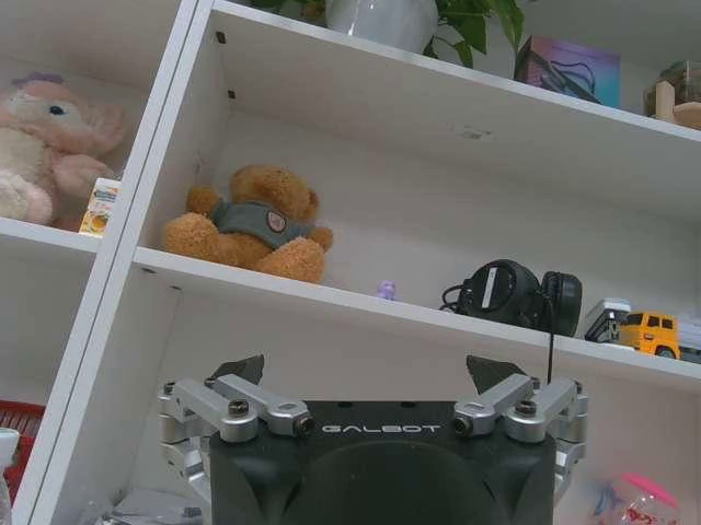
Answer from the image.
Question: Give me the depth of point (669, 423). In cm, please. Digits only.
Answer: 77.8

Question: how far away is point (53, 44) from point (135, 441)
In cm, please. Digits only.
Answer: 63.9

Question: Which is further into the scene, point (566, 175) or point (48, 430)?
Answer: point (566, 175)

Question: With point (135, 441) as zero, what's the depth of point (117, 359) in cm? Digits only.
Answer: -13.0

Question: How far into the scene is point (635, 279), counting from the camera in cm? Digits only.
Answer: 83.3

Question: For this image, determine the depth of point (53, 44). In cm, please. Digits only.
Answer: 68.5

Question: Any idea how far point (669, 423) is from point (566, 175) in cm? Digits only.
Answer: 49.3

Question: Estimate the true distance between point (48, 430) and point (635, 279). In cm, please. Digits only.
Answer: 96.9

